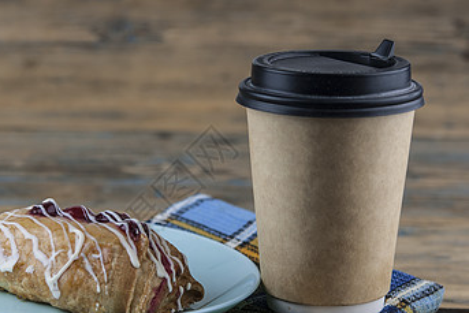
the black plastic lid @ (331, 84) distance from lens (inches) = 24.9
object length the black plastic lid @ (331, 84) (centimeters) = 8.6
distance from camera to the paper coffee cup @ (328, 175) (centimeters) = 64.9
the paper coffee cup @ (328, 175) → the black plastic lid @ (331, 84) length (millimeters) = 46
